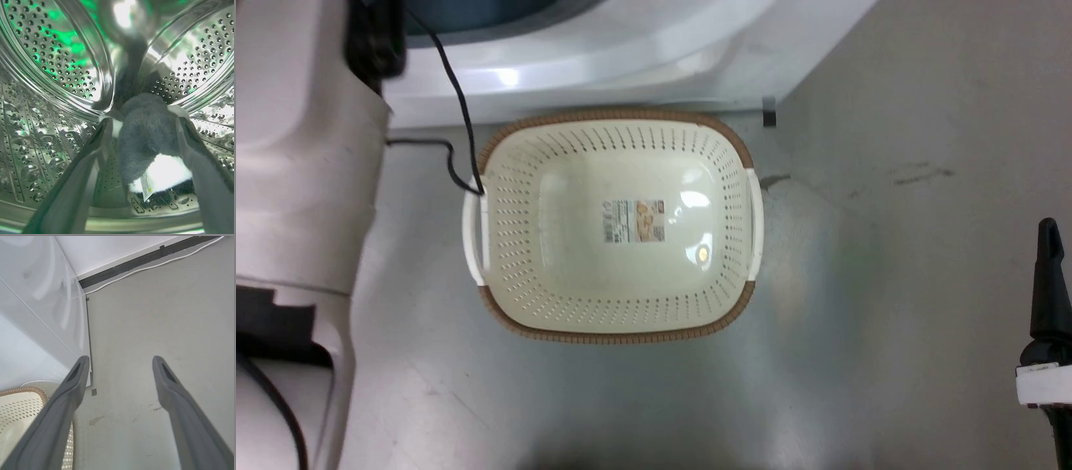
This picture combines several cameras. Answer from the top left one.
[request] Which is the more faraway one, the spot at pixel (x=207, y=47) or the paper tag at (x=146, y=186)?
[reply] It would be the spot at pixel (x=207, y=47).
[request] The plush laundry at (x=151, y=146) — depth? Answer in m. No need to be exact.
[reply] Around 0.22 meters.
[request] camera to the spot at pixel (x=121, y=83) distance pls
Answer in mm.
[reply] Its depth is about 367 millimeters.
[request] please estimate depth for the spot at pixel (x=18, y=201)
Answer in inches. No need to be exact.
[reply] The camera is 7 inches from the spot at pixel (x=18, y=201).
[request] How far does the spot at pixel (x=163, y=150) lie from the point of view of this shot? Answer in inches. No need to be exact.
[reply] Around 8 inches.
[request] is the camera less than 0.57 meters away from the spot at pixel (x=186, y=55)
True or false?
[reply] true
